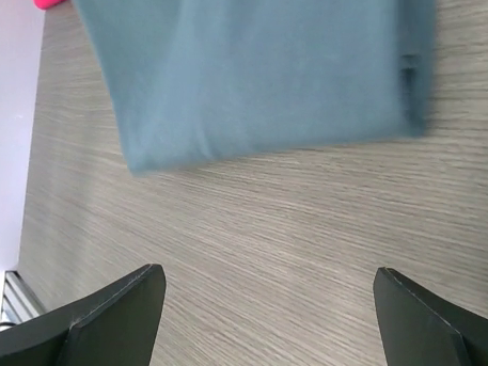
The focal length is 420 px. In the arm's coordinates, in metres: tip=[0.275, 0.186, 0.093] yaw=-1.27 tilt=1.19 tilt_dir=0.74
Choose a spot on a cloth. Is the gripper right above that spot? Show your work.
Cloth: pixel (227, 64)
Going straight down, the gripper lands at: (384, 280)
Error right in the picture: about -0.102 m
Error up in the picture: about 0.144 m
Picture right, in the arm's axes = (cos(yaw), sin(yaw)) = (cos(-1.27), sin(-1.27)) = (0.296, -0.955)
Picture up, in the arm's axes = (-sin(yaw), cos(yaw)) = (0.955, 0.296)
Move = error right * picture right + error up * picture up = -0.102 * (0.296, -0.955) + 0.144 * (0.955, 0.296) = (0.107, 0.140) m
New position = tip + move = (0.275, 0.186) + (0.107, 0.140) = (0.382, 0.326) m
Length of the move = sqrt(0.107^2 + 0.140^2) = 0.176 m
Lined up (within 0.02 m)? 0.176 >= 0.02, so no
